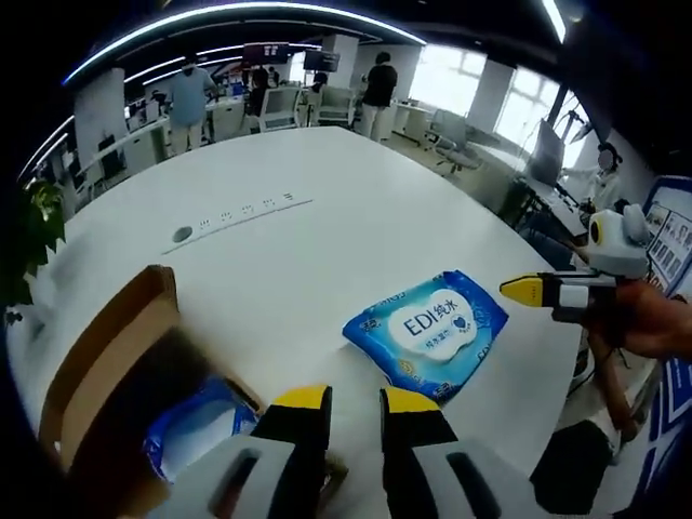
- the depth at the long power-socket strip at (243, 208), in centimeters? Digits only.
= 36.3
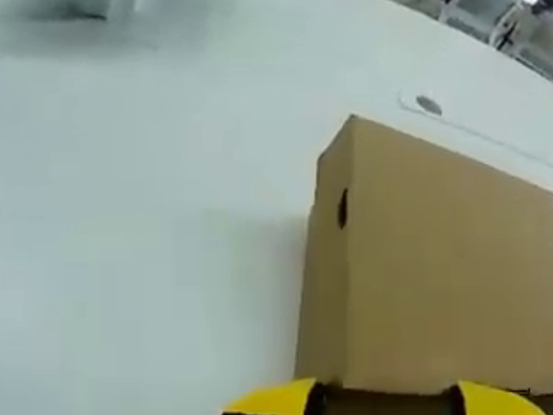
- the depth at point (515, 336), in centimeters? Digits only.
= 11.8
